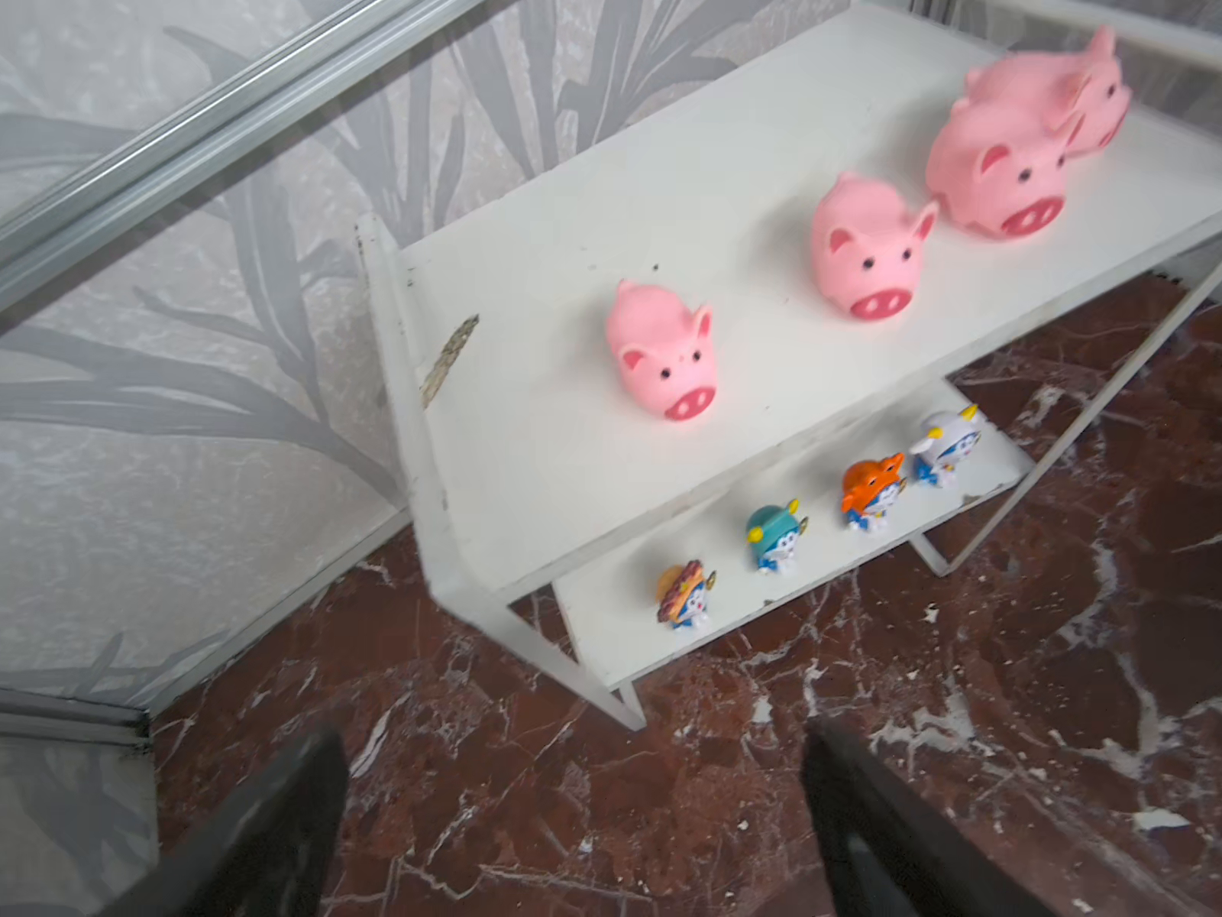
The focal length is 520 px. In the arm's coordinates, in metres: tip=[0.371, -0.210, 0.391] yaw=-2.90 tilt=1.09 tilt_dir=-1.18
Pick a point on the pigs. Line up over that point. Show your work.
Pigs: at (667, 354)
Going straight down, the gripper lands at: (705, 812)
Gap right in the image: about 0.027 m (measured parallel to the ground, though from here the point appears left of the landing spot)
Gap up in the image: about 0.105 m
Image right, in the arm's axes = (cos(yaw), sin(yaw)) = (cos(-2.90), sin(-2.90)) = (-0.971, -0.239)
Image up, in the arm's axes = (-sin(yaw), cos(yaw)) = (0.239, -0.971)
Move = gap right * image right + gap up * image up = 0.027 * (-0.971, -0.239) + 0.105 * (0.239, -0.971) = (-0.001, -0.108) m
New position = tip + move = (0.371, -0.210) + (-0.001, -0.108) = (0.370, -0.318) m
Length of the move = sqrt((-0.001)^2 + (-0.108)^2) = 0.108 m
Lined up before the move (within 0.02 m)? 0.108 >= 0.02, so no
